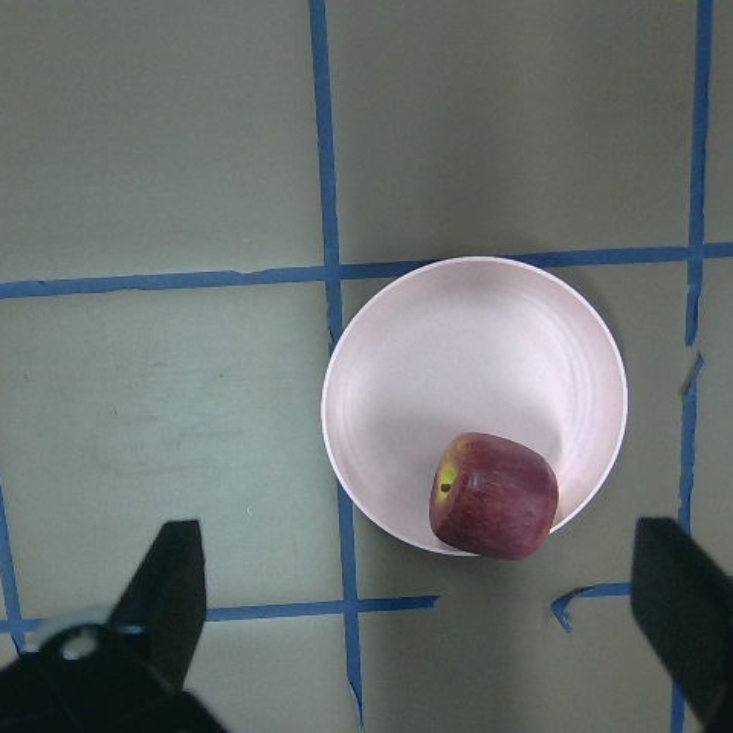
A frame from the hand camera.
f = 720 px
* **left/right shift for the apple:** 5.7 centimeters right
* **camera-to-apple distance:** 41.3 centimeters
